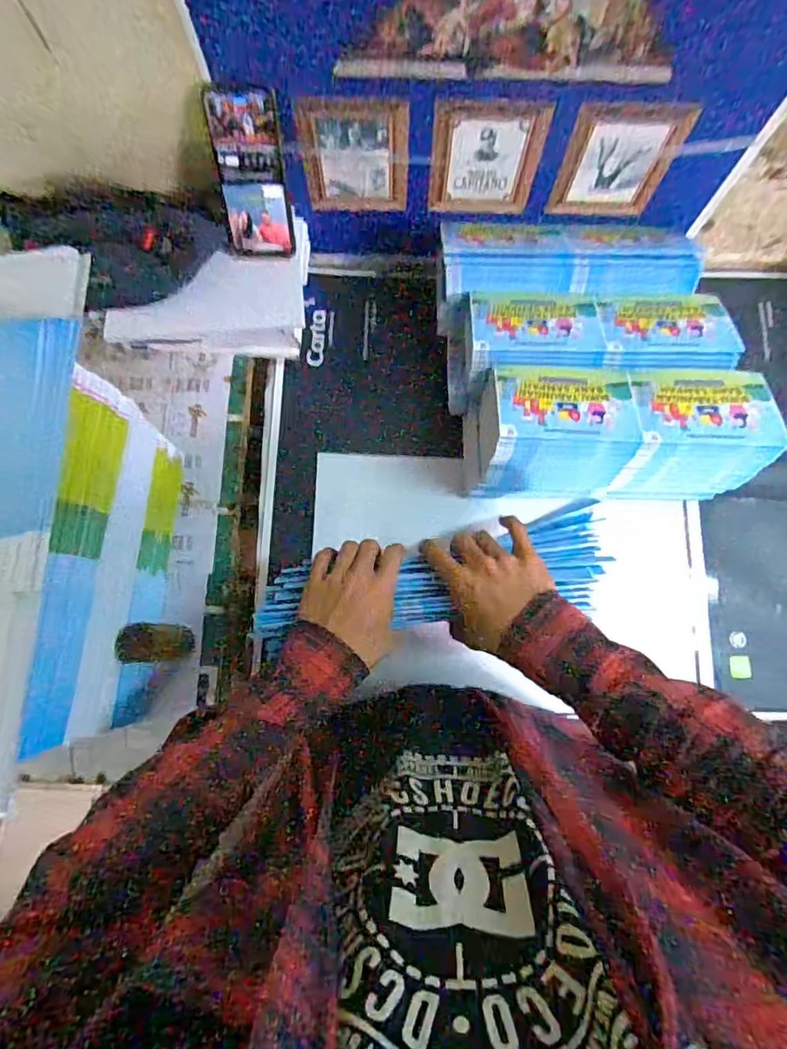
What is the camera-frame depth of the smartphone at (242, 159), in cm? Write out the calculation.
Edge pixels: (236, 88), (262, 257)
True size across the view: about 19.2 cm
Apparent size = sqrt((262 - 236)^2 + (257 - 88)^2) = 171 px
Focal length: about 540 px
Distance from the camera = focal length * true size / apparent size = 540 * 19.2 / 171 = 60.6 cm
